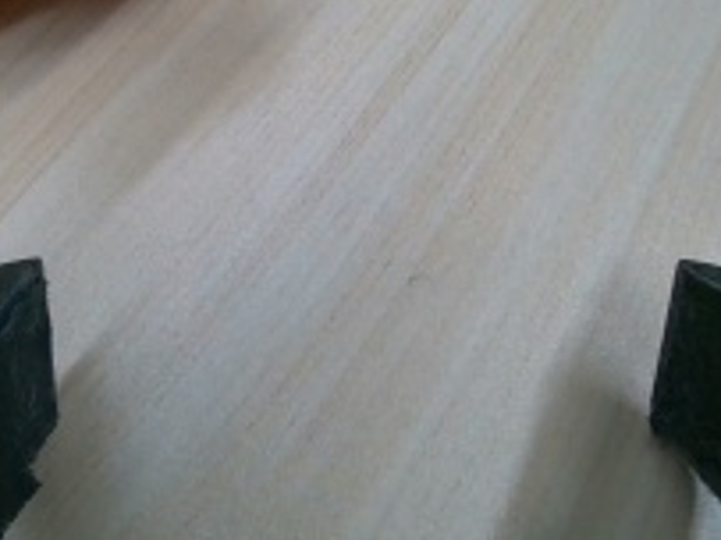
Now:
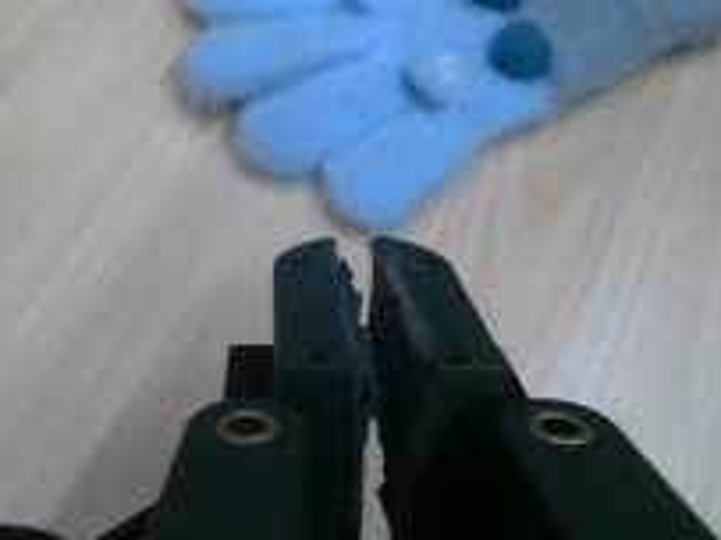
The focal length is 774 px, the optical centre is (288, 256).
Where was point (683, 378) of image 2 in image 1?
out of view
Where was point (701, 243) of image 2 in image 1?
out of view
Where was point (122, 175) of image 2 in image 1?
out of view
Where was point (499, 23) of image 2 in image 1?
out of view
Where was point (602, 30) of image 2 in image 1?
out of view
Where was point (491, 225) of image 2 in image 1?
out of view
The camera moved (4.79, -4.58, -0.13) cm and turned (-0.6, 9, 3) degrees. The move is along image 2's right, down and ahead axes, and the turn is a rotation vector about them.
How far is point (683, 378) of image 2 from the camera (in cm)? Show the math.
Same point in image 1: out of view, so can't triangulate
Depth ≈ 14.6 cm
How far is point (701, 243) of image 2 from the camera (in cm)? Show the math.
Same point in image 1: out of view, so can't triangulate
Depth ≈ 16.1 cm
